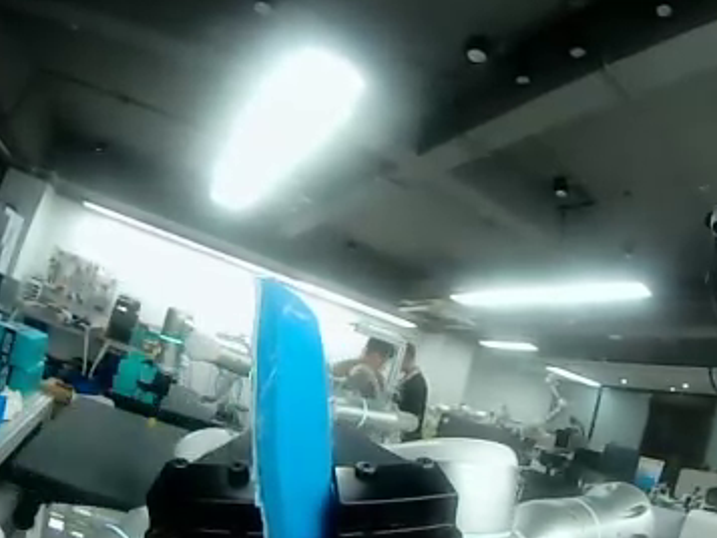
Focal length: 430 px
The surface at <517, 245> lies at roughly 3.93 metres from the camera.
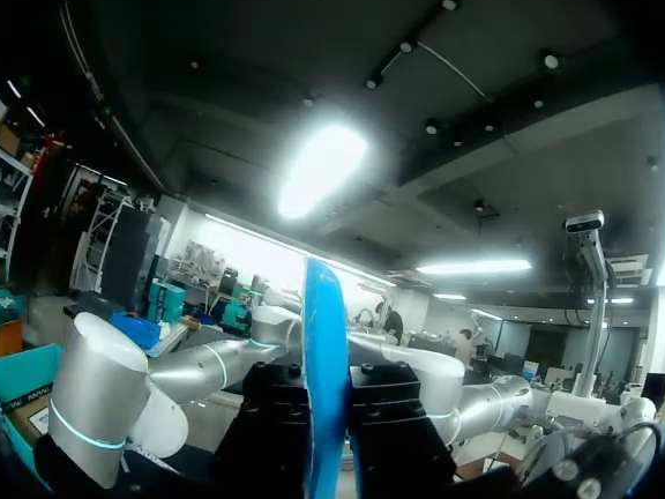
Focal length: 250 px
The surface at <230, 223> lies at roughly 5.21 metres from the camera.
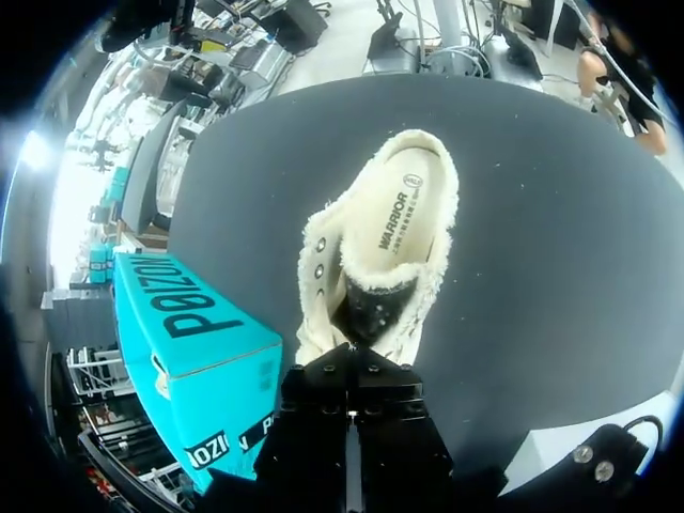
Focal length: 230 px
The surface at <421, 221> lies at roughly 0.17 metres from the camera.
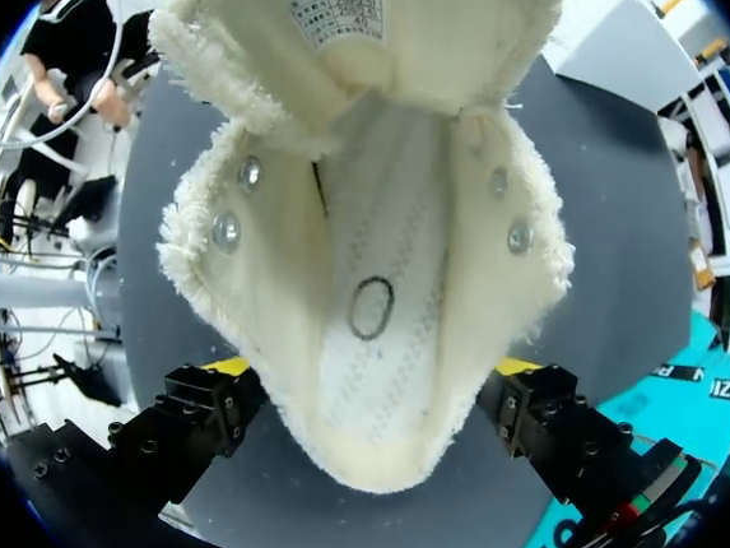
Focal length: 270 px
The surface at <265, 185> lies at roughly 0.08 metres from the camera.
